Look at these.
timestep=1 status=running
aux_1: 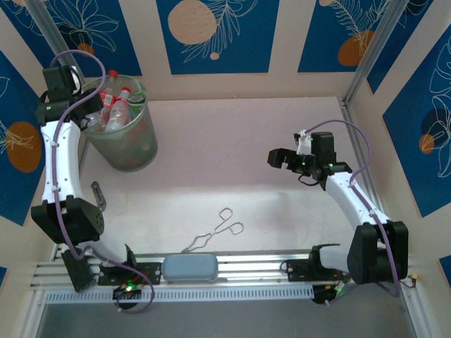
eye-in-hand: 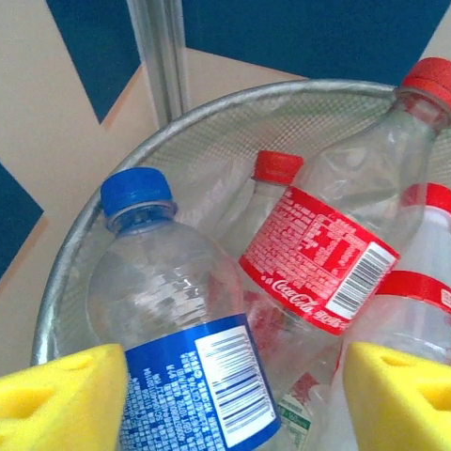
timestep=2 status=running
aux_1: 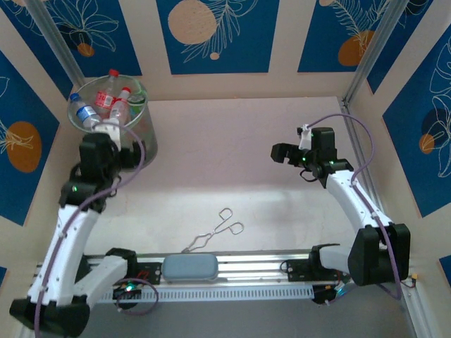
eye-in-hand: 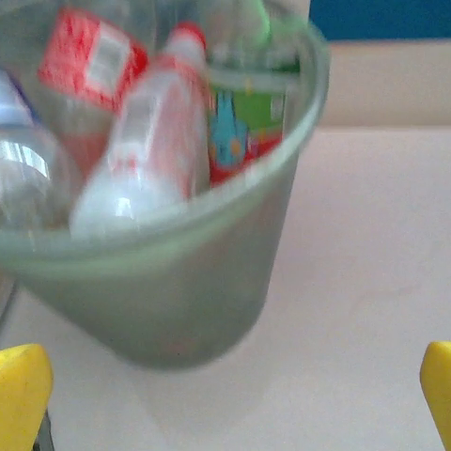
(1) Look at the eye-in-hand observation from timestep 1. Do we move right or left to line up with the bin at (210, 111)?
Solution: left
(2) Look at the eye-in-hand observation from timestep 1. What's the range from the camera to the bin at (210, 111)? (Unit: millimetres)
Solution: 193 millimetres
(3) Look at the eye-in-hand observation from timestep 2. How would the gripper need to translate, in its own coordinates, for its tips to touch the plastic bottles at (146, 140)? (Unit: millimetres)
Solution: 47 millimetres to the left / 27 millimetres up / 129 millimetres forward
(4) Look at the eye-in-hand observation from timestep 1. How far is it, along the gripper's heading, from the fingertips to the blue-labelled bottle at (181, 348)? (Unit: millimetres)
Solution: 22 millimetres
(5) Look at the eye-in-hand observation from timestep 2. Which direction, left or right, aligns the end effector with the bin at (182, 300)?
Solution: left
